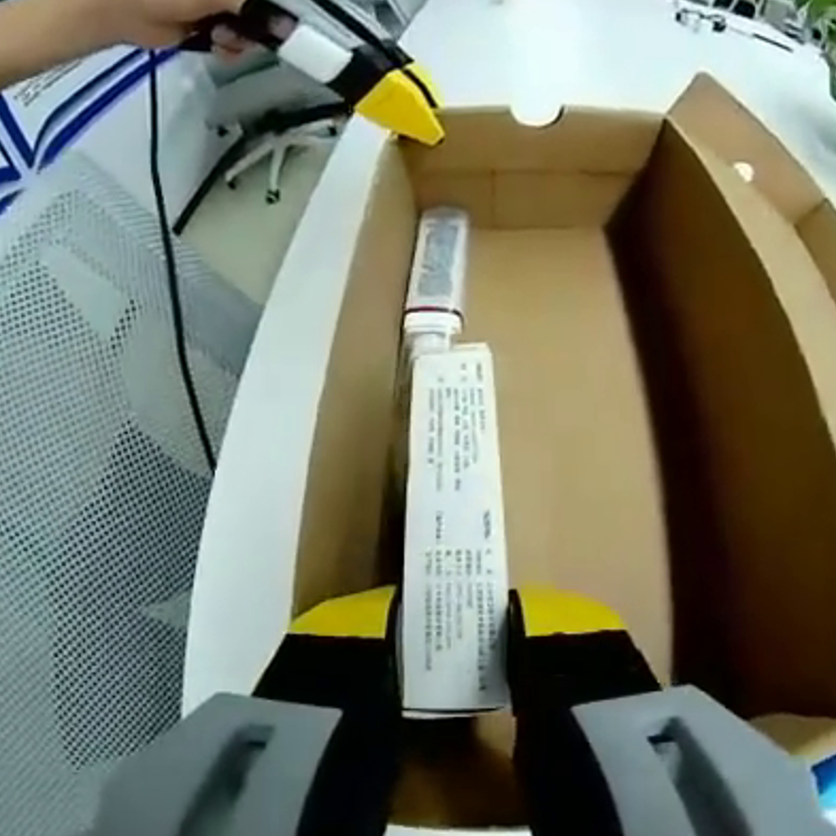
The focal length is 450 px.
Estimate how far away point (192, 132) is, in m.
1.488
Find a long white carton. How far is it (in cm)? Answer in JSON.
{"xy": [456, 581], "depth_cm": 10.9}
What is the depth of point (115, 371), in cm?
18.7
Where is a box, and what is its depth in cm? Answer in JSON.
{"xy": [743, 486], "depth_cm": 14.6}
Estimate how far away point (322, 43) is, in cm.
15.3
